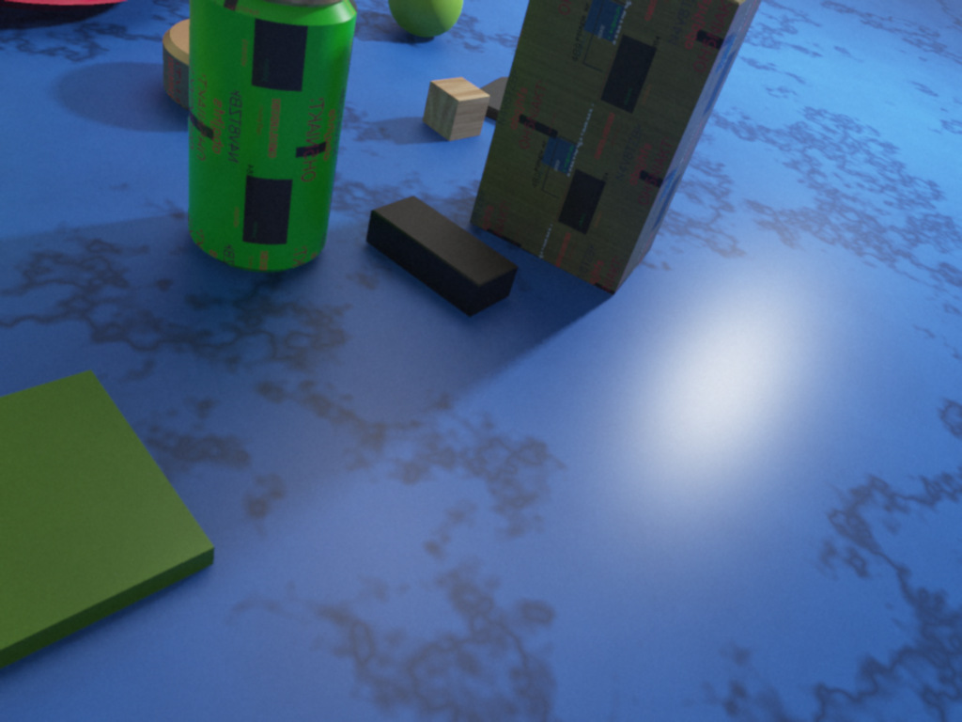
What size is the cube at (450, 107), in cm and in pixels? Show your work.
Real span ≈ 4.1 cm
Edges: (425, 102), (485, 115)
Span in the image = √((485 - 425)² + (115 - 102)²) = 61 px
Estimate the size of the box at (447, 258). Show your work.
Real span ≈ 8.1 cm
Edges: (374, 208), (503, 298)
Span in the image = √((503 - 374)² + (298 - 208)²) = 157 px
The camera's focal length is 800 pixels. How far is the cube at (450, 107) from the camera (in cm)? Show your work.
Depth = focal length · real span / span in the image = 800 · 4.1 / 61 = 53.8 cm
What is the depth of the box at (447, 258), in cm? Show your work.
Depth = focal length · real span / span in the image = 800 · 8.1 / 157 = 41.3 cm
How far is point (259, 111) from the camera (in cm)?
32.3
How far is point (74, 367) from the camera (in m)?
0.310
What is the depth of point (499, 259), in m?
0.402
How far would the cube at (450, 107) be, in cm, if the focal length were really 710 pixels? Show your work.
Depth = focal length · real span / span in the image = 710 · 4.1 / 61 = 47.7 cm
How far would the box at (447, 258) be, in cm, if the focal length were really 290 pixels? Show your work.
Depth = focal length · real span / span in the image = 290 · 8.1 / 157 = 15.0 cm
